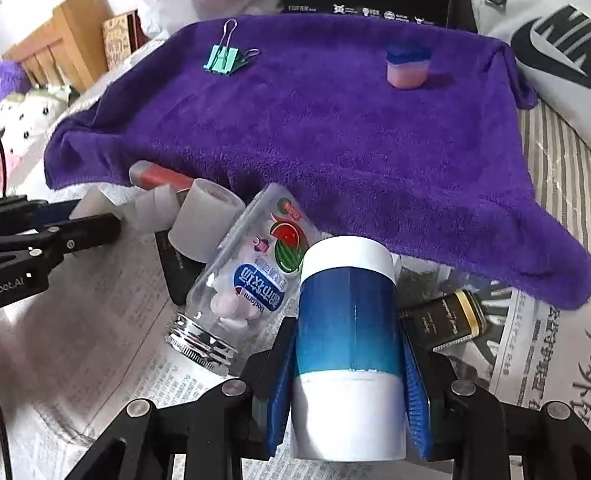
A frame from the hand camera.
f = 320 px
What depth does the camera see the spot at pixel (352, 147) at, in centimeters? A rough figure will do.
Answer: 19
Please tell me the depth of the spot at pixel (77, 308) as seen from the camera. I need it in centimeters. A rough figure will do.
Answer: 16
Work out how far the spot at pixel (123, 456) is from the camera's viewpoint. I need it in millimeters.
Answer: 56
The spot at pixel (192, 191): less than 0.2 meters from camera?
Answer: yes
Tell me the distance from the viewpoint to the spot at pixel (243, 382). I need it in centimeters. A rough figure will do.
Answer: 8
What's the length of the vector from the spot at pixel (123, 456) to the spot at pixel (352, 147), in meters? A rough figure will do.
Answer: 0.19
